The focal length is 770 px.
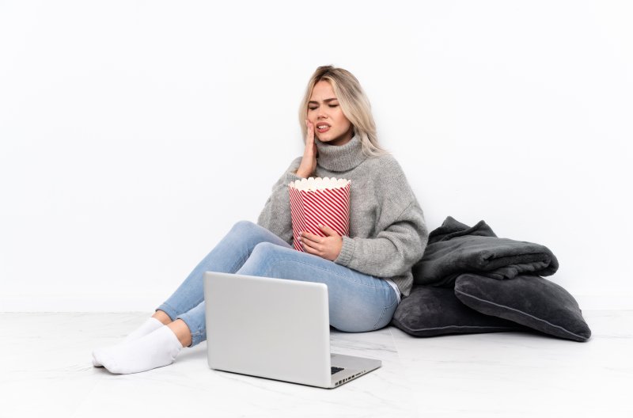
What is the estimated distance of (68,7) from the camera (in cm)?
290

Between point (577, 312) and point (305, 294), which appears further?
point (577, 312)

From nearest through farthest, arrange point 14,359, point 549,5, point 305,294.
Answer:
point 305,294
point 14,359
point 549,5

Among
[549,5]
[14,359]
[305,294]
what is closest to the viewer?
[305,294]

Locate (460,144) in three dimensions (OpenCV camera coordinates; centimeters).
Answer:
(53, -24, 281)

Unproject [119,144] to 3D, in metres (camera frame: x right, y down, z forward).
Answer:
(-0.76, -0.25, 2.94)

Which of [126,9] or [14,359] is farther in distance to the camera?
[126,9]

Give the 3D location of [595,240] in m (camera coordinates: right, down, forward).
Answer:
(1.03, 0.11, 2.82)

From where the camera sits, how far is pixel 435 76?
2785 mm

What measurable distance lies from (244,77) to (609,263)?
152 cm

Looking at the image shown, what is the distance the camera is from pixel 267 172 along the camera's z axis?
2.90 meters

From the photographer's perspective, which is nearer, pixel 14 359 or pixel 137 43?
pixel 14 359

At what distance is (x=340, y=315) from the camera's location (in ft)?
7.95

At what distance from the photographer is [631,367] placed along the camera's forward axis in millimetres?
2090

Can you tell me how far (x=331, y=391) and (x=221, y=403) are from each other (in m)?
0.27

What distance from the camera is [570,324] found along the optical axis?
7.66 ft

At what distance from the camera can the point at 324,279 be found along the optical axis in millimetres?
2293

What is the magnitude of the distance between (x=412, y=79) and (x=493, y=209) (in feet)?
1.85

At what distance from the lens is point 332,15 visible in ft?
9.17

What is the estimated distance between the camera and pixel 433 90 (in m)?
2.79

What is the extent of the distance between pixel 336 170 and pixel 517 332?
2.65 feet

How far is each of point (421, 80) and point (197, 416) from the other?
5.09 ft

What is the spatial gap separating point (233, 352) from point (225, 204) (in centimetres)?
100
